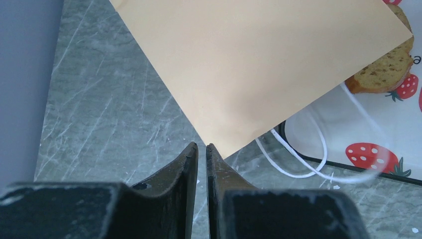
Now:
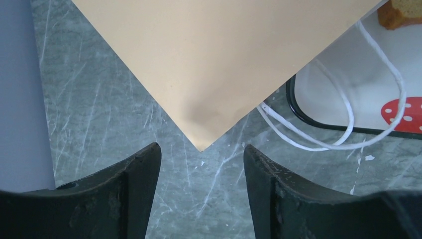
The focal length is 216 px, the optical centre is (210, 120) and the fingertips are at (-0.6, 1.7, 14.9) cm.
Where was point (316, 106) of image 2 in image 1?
[299, 142]
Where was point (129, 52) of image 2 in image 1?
[171, 75]
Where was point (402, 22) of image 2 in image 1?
[360, 90]
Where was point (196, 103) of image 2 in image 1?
[222, 122]
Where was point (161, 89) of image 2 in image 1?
[193, 108]
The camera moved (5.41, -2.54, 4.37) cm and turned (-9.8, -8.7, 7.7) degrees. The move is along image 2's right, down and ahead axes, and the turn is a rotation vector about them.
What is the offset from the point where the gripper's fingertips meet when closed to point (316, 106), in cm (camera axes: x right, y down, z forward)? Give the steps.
In image 1: (299, 142)
Lens distortion: small
Corrected for the turn = (299, 142) rotated by (9.8, 8.7, -7.7) degrees = (340, 90)
Parallax in x = 340 - 316 = 24 px
Pixels from centre = 340 - 210 = 130 px
Depth = (focal length * move right - pixels from centre * move ahead) / parallax = (216 * 5.41 - 130 * 4.37) / 24 = (1168.56 - 568.1) / 24 = 600.46 / 24 = 25.0 cm
Right of the camera: about 12.5 cm
Down from the camera: about -1.6 cm
Offset = (right, down, depth) - fingertips = (12.5, -1.6, 25.0) - (-0.6, 1.7, 14.9) = (13.1, -3.3, 10.1) cm
Would the fingertips close on that exact spot? no
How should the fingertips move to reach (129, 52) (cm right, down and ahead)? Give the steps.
In image 1: (171, 75)
Lens distortion: small
Corrected for the turn = (171, 75) rotated by (9.8, 8.7, -7.7) degrees = (195, 40)
Parallax in x = 195 - 129 = 66 px
Pixels from centre = 195 - 210 = -15 px
Depth = (focal length * move right - pixels from centre * move ahead) / parallax = (216 * 5.41 - (-15) * 4.37) / 66 = (1168.56 - (-65.55)) / 66 = 1234.11 / 66 = 18.7 cm
Right of the camera = (x - centre x) * depth / focal length = (129 - 210) * 18.7 / 216 = -7.0 cm
Down from the camera = (y - centre y) * depth / focal length = (52 - 120) * 18.7 / 216 = -5.9 cm
Offset = (right, down, depth) - fingertips = (-7.0, -5.9, 18.7) - (-0.6, 1.7, 14.9) = (-6.4, -7.6, 3.8) cm
Would the fingertips close on that exact spot? no
